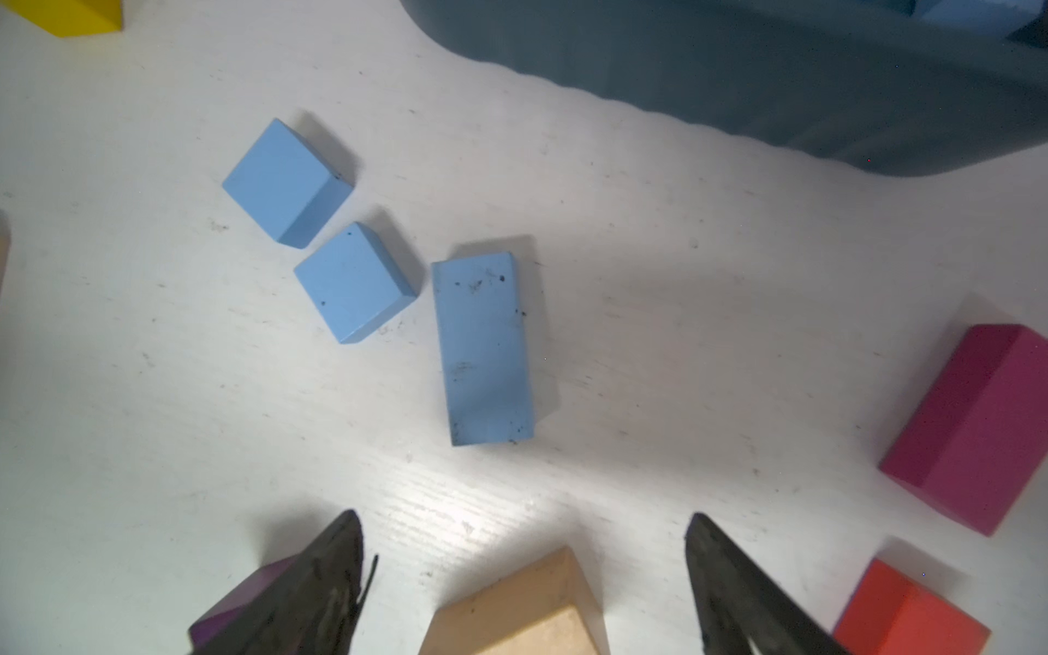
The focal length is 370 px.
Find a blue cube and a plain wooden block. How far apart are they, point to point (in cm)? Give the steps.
Blue cube: at (281, 183), depth ≈ 12.8 cm
Plain wooden block: at (536, 612), depth ≈ 11.2 cm
Gap in the image plane ≈ 15.6 cm
Depth gap = 12.8 − 11.2 = 1.6 cm
Total distance = √(gap in the image plane² + depth gap²) = √(15.6² + 1.6²) = 15.7 cm
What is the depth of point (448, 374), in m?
0.126
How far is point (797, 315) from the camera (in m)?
0.135
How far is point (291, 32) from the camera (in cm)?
14.2
